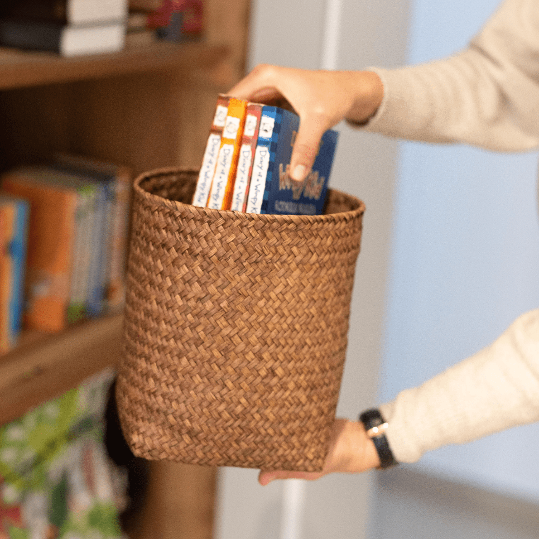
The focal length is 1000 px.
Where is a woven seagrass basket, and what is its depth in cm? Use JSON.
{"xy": [235, 328], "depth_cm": 96.5}
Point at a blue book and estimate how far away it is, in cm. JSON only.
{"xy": [280, 168], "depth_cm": 100.5}
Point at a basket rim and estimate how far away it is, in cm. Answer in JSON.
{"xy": [240, 213], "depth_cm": 94.1}
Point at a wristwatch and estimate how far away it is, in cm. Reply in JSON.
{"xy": [378, 436], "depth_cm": 113.5}
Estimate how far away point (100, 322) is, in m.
1.664
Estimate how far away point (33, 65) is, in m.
1.256
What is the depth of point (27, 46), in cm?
134.8
